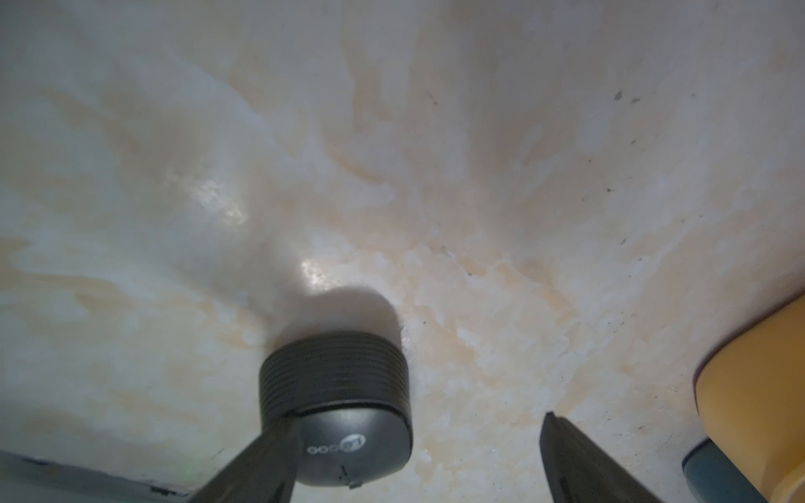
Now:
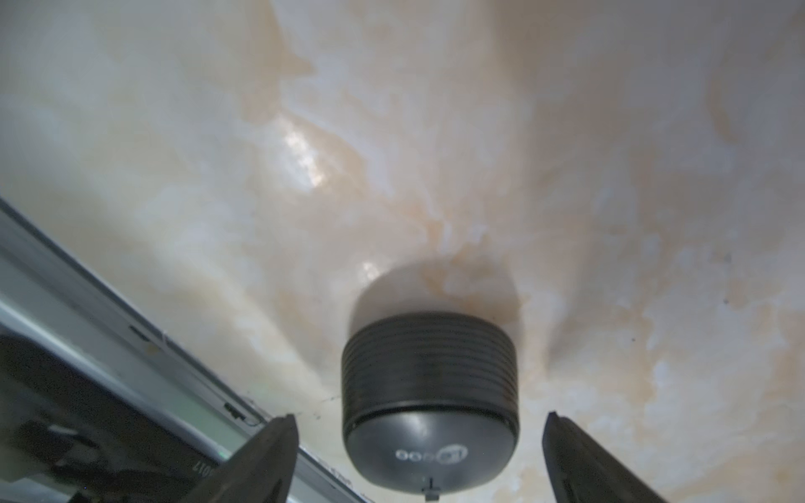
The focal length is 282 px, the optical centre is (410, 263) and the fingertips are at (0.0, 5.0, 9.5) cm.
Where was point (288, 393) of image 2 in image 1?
[175, 463]
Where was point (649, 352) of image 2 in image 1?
[444, 326]
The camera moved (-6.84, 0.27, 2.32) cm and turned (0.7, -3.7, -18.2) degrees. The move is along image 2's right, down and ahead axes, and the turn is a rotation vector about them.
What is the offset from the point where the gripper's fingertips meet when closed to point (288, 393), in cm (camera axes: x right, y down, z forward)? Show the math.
In image 1: (175, 463)
Lens distortion: small
With the camera's turn undone = (175, 463) rotated by (-0.7, 3.7, 18.2) degrees = (155, 380)
Disparity in x = 155 - 288 = -133 px
Pixels from centre = 155 - 410 = -255 px
Depth = (focal length * move right - pixels from centre * move ahead) / disparity = (282 * (-6.84) - (-255) * 2.32) / (-133) = (-1928.88 - (-591.6)) / (-133) = -1337.28 / (-133) = 10.1 cm
Right of the camera: about -4.4 cm
Down from the camera: about 4.4 cm
From the fingertips = (right, down, depth) - fingertips = (-4.4, 4.4, 10.1) - (0.0, 5.0, 9.5) = (-4.4, -0.6, 0.6) cm
Would the fingertips close on that exact spot? maybe
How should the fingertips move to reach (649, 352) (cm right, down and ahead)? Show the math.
In image 1: (444, 326)
Lens distortion: small
With the camera's turn undone = (444, 326) rotated by (-0.7, 3.7, 18.2) degrees = (440, 341)
Disparity in x = 440 - 649 = -209 px
Pixels from centre = 440 - 410 = 30 px
Depth = (focal length * move right - pixels from centre * move ahead) / disparity = (282 * (-6.84) - 30 * 2.32) / (-209) = (-1928.88 - 69.6) / (-209) = -1998.48 / (-209) = 9.6 cm
Right of the camera: about 8.1 cm
Down from the camera: about 2.8 cm
From the fingertips = (right, down, depth) - fingertips = (8.1, 2.8, 9.6) - (0.0, 5.0, 9.5) = (8.1, -2.2, 0.1) cm
Would the fingertips close on that exact spot? no
